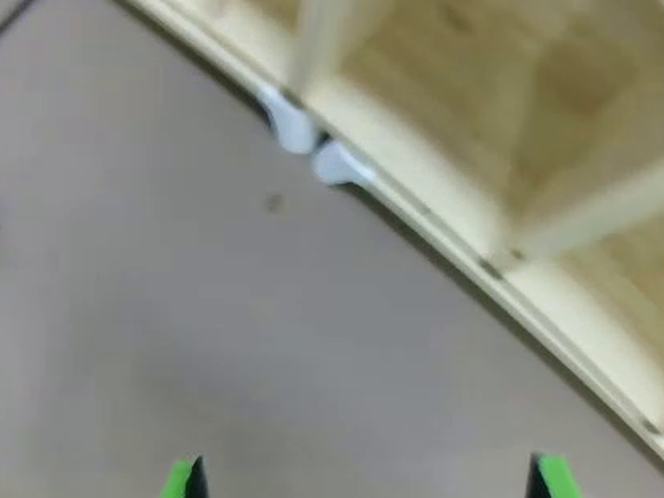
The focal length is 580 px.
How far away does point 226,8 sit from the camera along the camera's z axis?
0.418 meters

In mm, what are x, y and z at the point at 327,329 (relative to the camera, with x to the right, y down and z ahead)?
(-3, 61, 442)

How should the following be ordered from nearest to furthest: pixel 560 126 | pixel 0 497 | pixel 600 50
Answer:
pixel 0 497 → pixel 600 50 → pixel 560 126

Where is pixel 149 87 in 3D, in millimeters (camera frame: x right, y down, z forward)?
(-153, -137, 463)

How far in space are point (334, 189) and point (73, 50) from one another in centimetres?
26.2

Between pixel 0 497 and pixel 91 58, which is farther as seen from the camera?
pixel 91 58

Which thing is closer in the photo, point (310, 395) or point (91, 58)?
point (310, 395)

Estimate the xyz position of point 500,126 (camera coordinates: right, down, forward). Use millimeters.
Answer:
(129, -97, 434)

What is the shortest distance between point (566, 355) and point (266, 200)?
0.263 metres

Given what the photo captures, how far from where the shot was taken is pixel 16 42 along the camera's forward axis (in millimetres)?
453

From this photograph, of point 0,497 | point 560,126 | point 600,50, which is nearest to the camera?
point 0,497

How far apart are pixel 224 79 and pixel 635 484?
51.6cm

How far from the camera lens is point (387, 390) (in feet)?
1.439

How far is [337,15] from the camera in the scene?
32.6cm

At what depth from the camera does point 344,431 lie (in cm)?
42.5

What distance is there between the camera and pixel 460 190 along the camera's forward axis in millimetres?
415

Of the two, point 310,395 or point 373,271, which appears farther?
point 373,271

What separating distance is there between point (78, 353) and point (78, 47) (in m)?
0.264

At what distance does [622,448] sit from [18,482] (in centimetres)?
51.2

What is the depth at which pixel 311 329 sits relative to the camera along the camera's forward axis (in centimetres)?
43.9

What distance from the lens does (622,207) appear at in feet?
0.861

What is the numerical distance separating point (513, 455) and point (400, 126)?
27.8 centimetres

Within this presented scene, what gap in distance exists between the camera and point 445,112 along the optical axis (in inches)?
16.86
